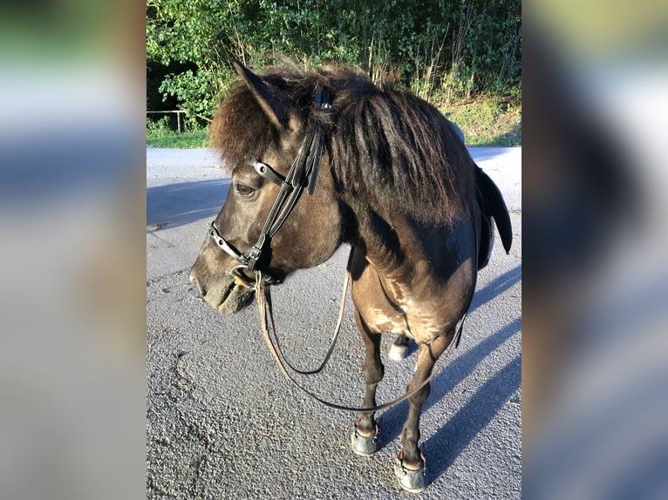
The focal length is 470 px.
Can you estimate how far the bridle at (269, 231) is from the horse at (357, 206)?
0.28 m
